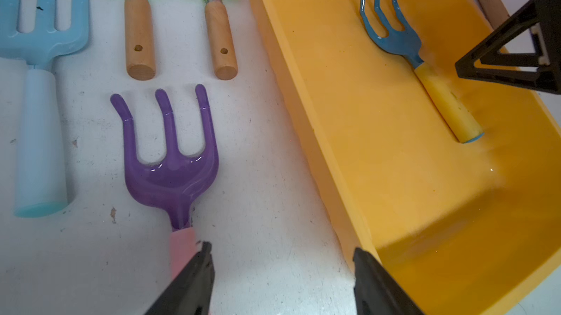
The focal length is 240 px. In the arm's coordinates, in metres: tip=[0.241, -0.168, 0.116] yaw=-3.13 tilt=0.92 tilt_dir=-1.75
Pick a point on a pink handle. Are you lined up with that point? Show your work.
Pink handle: at (182, 238)
Spot straight below the gripper: (247, 256)
Error right in the picture ≈ -0.049 m
Error up in the picture ≈ 0.012 m
Picture right, in the arm's axes = (cos(yaw), sin(yaw)) = (cos(-3.13), sin(-3.13)) = (-1.000, -0.012)
Picture up, in the arm's axes = (-sin(yaw), cos(yaw)) = (0.012, -1.000)
Move = error right × picture right + error up × picture up = -0.049 × (-1.000, -0.012) + 0.012 × (0.012, -1.000) = (0.049, -0.011) m
Goal = tip + move = (0.241, -0.168) + (0.049, -0.011) = (0.290, -0.179) m
Distance to move = √(0.049² + (-0.011)²) = 0.050 m
Lined up (within 0.02 m)? 0.050 ≥ 0.02, so no
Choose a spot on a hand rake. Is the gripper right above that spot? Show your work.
Hand rake: at (46, 43)
Spot straight below the gripper: (247, 256)
Error right in the picture ≈ -0.180 m
Error up in the picture ≈ 0.152 m
Picture right, in the arm's axes = (cos(yaw), sin(yaw)) = (cos(-3.13), sin(-3.13)) = (-1.000, -0.012)
Picture up, in the arm's axes = (-sin(yaw), cos(yaw)) = (0.012, -1.000)
Move = error right × picture right + error up × picture up = -0.180 × (-1.000, -0.012) + 0.152 × (0.012, -1.000) = (0.182, -0.150) m
Goal = tip + move = (0.241, -0.168) + (0.182, -0.150) = (0.423, -0.318) m
Distance to move = √(0.182² + (-0.150)²) = 0.236 m
Lined up (within 0.02 m)? 0.236 ≥ 0.02, so no
